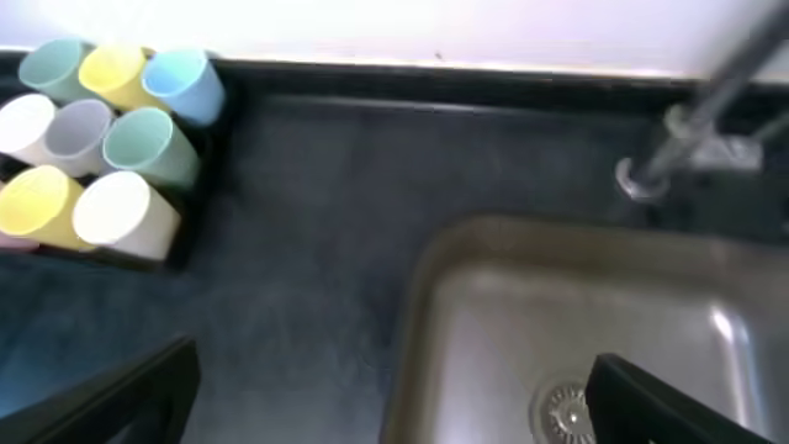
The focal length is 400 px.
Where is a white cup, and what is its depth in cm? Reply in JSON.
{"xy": [127, 221], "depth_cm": 39.5}
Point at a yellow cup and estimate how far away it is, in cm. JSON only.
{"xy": [40, 195], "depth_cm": 41.1}
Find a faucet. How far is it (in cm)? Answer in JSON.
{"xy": [692, 148], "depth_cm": 36.7}
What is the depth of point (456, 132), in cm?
49.2
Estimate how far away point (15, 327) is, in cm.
46.9
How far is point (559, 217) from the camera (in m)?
0.441
